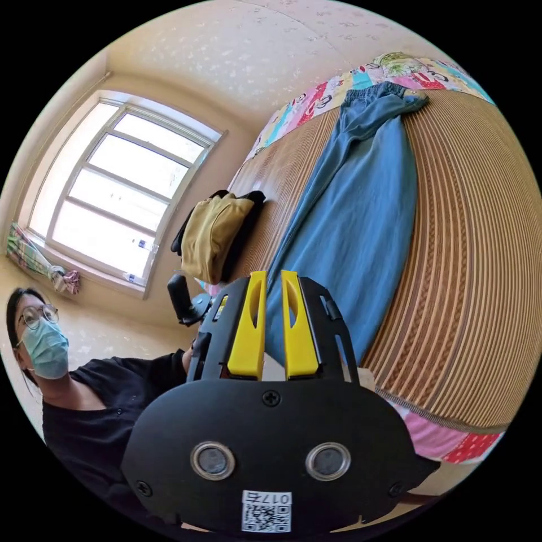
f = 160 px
- Which of these is closer to the viewer: point (228, 304) or point (253, 353)?
- point (253, 353)
- Can you tell me whether point (242, 302) or point (303, 231) is closer to the camera?
- point (242, 302)
- how far away is point (244, 170) from the camera in this shot
Report lengths in inches.
- 36.5 inches
- which is deeper point (247, 143) or point (261, 180)
- point (247, 143)
